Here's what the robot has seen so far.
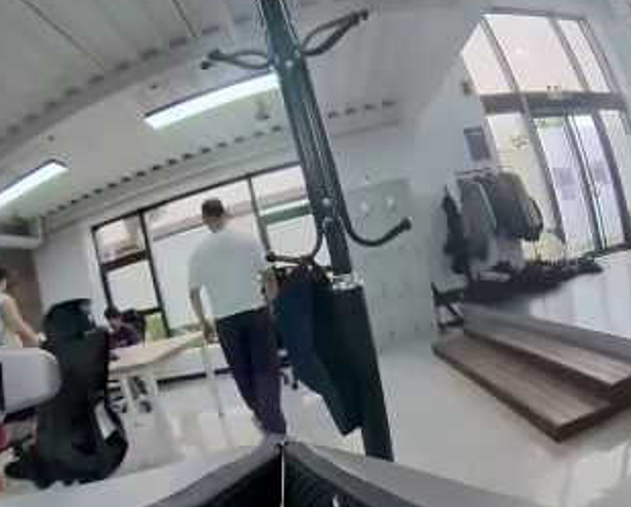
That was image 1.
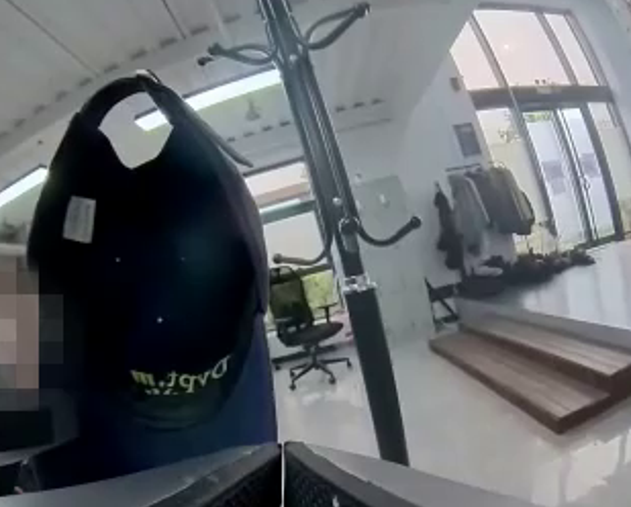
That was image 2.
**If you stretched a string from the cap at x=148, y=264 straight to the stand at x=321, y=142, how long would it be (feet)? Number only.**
1.1

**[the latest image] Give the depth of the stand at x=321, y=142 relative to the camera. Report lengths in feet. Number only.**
1.4

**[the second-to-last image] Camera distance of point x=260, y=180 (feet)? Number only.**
13.4

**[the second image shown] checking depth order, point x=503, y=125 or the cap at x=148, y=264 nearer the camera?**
cap at x=148, y=264

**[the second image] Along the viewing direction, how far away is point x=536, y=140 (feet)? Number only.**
13.0

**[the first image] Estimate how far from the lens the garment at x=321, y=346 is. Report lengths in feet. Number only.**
1.4

